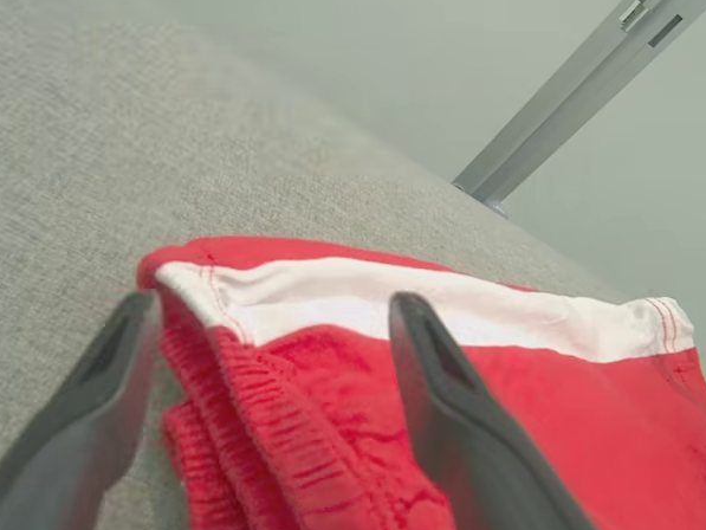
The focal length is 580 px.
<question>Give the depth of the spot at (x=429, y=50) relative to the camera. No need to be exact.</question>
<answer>23 inches</answer>
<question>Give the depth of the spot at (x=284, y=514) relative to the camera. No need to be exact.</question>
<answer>5 inches</answer>
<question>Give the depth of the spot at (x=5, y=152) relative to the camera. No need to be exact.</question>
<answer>6 inches</answer>
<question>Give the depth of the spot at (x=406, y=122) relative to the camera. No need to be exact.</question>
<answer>25 inches</answer>
